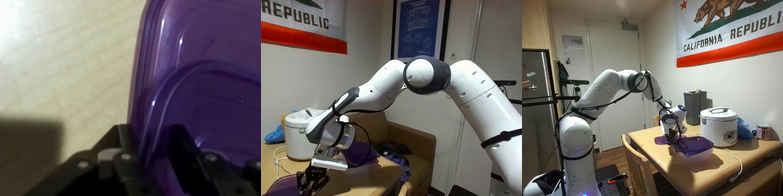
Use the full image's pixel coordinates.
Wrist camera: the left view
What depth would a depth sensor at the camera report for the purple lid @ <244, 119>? 20.7 cm
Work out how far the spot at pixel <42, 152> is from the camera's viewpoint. 15.1 cm
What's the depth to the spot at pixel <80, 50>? 15.8 cm
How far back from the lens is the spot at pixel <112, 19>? 16.7 cm
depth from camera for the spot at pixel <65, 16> 15.1 cm
